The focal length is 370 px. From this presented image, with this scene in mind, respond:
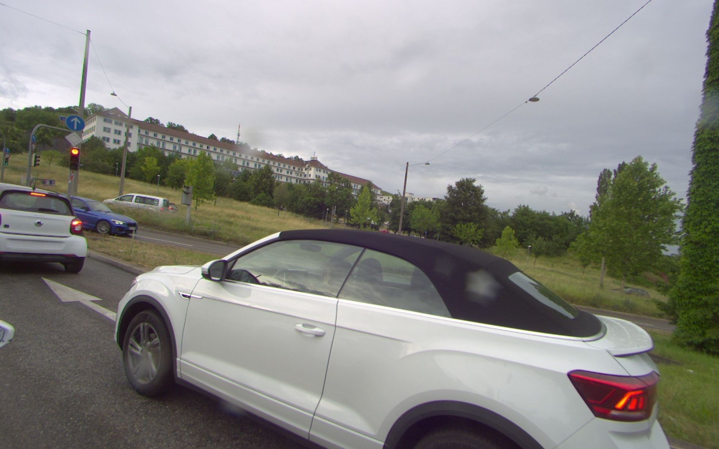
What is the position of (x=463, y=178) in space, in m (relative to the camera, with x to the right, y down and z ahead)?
(21.72, -11.46, 78.38)

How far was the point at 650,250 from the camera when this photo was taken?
27296 mm

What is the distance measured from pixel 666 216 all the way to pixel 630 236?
11.2ft

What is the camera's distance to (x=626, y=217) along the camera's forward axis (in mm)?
28667

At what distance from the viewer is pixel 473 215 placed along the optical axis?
245ft

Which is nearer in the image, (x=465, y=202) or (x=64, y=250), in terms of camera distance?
(x=64, y=250)

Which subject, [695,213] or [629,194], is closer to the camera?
[695,213]

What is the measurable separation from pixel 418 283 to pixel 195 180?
46.3 m

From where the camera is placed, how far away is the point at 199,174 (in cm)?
4501

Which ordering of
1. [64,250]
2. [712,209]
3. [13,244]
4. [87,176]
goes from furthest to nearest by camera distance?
[87,176]
[712,209]
[64,250]
[13,244]

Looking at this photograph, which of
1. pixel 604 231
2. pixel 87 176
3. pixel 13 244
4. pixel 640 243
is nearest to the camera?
pixel 13 244

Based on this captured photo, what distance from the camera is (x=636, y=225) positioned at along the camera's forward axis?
2749cm

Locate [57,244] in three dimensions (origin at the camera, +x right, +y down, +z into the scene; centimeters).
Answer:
(-555, 18, 676)

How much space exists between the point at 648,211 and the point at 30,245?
3326 centimetres

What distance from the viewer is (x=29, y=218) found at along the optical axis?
21.2ft

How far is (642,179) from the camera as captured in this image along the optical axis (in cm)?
2730

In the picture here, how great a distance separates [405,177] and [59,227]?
39368mm

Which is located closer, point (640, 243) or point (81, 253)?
point (81, 253)

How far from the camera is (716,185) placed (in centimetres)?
980

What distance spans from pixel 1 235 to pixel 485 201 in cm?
7889

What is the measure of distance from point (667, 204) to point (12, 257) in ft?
108

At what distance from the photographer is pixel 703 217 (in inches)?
390

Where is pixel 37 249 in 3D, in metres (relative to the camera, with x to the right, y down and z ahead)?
(-5.70, 0.25, 6.51)
